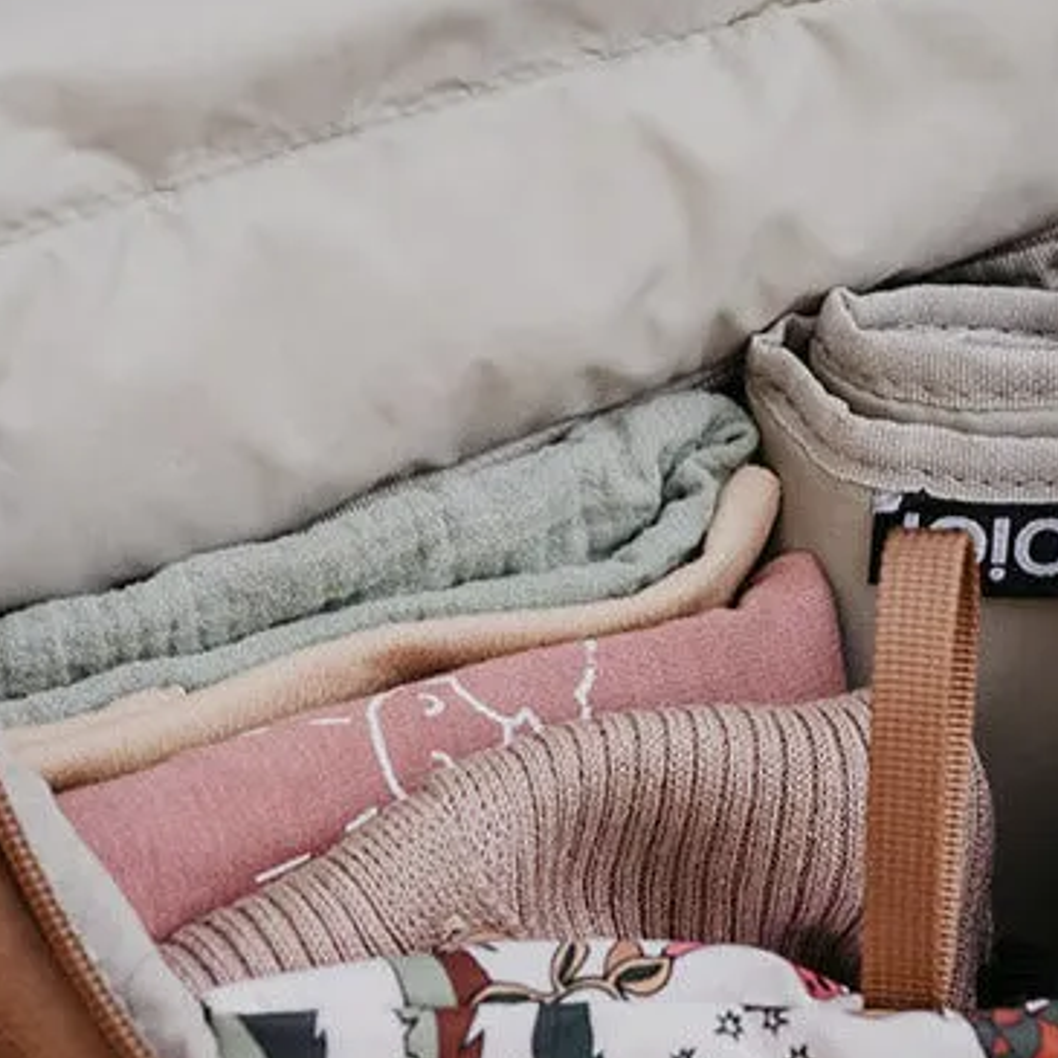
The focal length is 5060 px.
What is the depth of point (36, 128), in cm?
78.8
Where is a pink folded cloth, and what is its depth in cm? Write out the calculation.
Pixel: (427, 729)
Opposite edges: (94, 850), (833, 610)
Span in the image = √((833 - 94)² + (850 - 610)²) = 777 px
Physical span ≈ 12.4 cm
Depth = focal length · physical span / span in the image = 5060 · 12.4 / 777 = 80.8 cm
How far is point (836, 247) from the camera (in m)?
0.868
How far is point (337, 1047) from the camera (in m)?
0.737
